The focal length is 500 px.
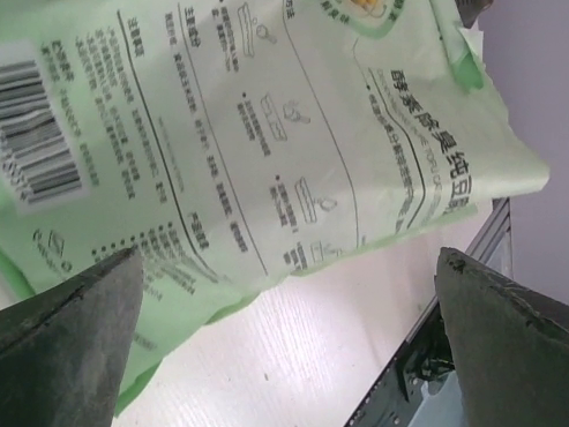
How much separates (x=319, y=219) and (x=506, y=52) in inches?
25.42

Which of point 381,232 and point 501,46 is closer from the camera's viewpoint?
point 381,232

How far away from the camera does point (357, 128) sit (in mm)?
229

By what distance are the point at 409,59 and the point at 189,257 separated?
14.8 centimetres

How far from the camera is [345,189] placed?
0.745 feet

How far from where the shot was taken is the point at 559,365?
0.262 ft

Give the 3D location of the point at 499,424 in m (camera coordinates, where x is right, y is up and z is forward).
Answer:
(0.045, -0.044, 0.104)

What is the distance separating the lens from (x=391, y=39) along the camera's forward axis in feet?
0.806

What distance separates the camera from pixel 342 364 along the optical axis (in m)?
0.530

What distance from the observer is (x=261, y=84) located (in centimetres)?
23.0

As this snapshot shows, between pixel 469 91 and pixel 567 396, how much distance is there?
0.725 ft

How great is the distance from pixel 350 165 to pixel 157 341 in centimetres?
14.1

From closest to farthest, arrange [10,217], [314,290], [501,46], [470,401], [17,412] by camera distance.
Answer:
[17,412], [470,401], [10,217], [314,290], [501,46]

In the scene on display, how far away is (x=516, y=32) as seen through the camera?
2.335ft

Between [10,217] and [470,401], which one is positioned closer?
[470,401]

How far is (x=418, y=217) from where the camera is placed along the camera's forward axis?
25.7 centimetres

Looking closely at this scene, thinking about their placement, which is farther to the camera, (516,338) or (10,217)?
(10,217)

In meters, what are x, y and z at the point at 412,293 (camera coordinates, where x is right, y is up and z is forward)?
(0.164, -0.102, 0.634)

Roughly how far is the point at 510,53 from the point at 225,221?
0.677 meters

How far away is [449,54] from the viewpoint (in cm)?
26.1

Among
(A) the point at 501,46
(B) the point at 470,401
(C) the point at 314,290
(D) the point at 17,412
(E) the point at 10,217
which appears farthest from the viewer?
(A) the point at 501,46

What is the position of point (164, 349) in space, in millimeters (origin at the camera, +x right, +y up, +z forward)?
(-66, -75, 278)

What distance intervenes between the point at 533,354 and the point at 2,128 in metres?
0.198
